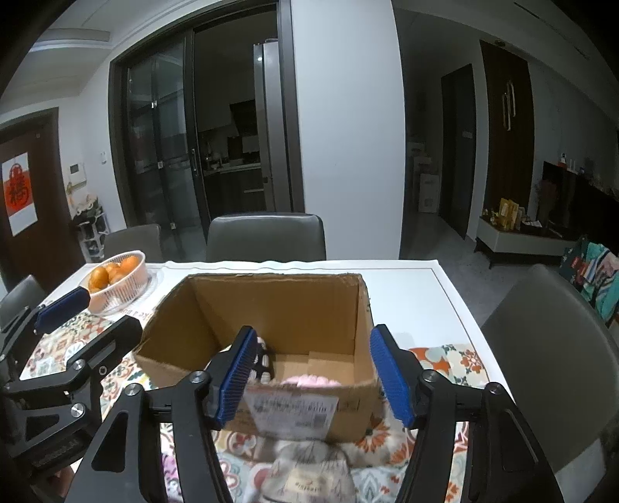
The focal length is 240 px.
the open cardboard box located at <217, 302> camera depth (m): 0.308
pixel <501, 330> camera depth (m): 0.356
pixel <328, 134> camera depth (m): 1.160
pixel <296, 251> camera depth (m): 0.641
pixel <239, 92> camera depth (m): 2.660
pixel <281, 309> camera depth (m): 0.302
